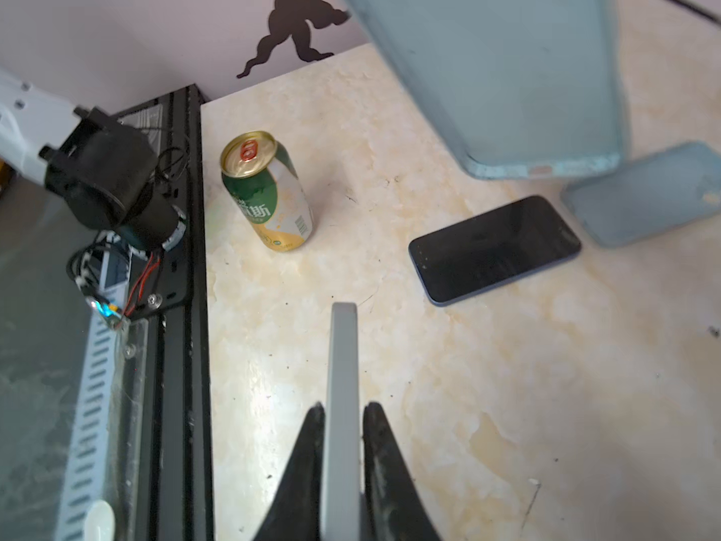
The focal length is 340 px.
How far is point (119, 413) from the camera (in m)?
0.313
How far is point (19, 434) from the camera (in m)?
0.320
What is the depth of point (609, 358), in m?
0.264
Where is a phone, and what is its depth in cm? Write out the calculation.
Location: (497, 247)
Edge pixels: (419, 276), (565, 222)
Apparent size = sqrt((565 - 419)^2 + (276 - 222)^2) = 156 px
Physical size ≈ 14.7 cm
Distance from the camera = focal length * physical size / apparent size = 340 * 14.7 / 156 = 32.0 cm
